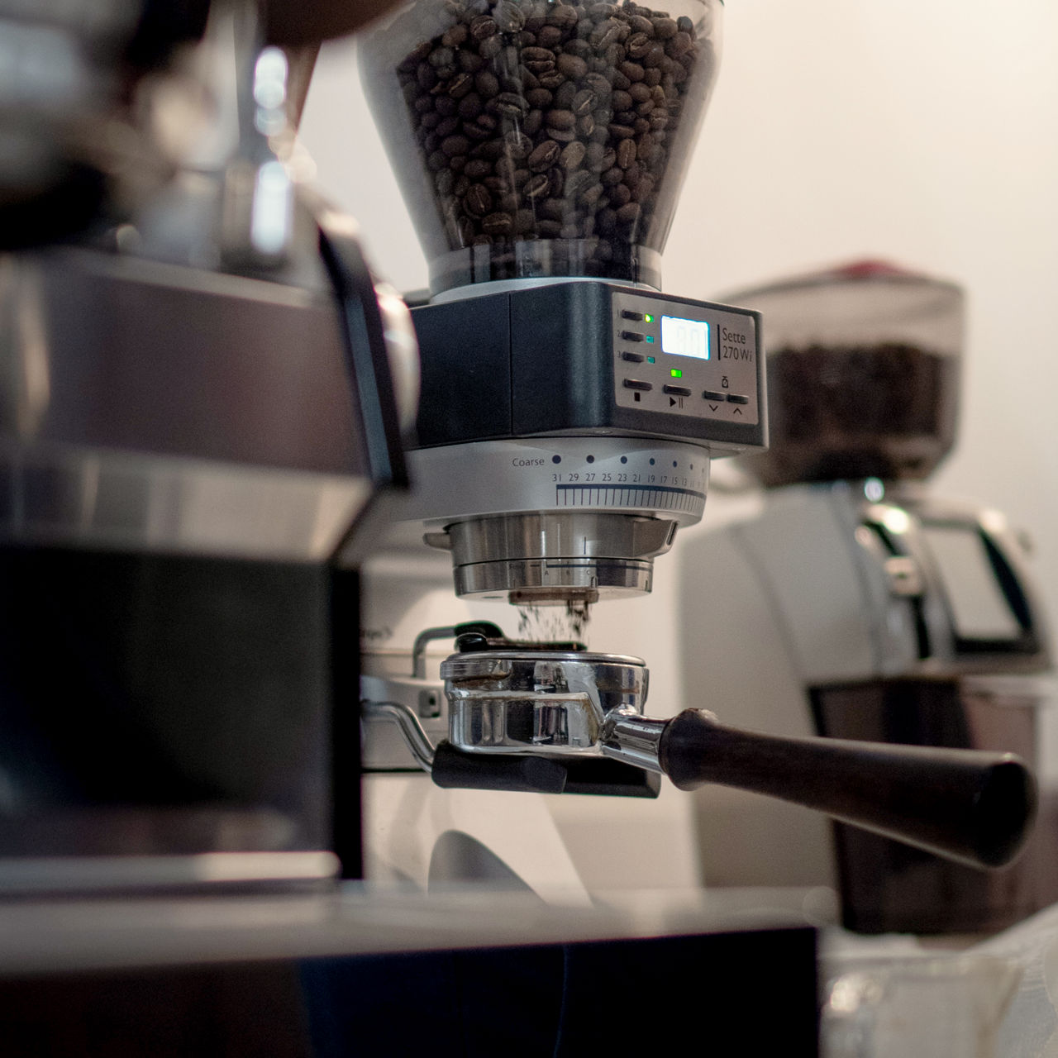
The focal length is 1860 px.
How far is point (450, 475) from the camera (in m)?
0.704
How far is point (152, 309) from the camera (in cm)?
55.2
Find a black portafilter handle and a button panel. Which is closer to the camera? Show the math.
Black portafilter handle: pixel (868, 785), depth: about 55.9 cm
Button panel: pixel (684, 358), depth: about 68.9 cm
Comparison: 55.9 < 68.9
Closer: black portafilter handle
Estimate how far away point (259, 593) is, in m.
0.686
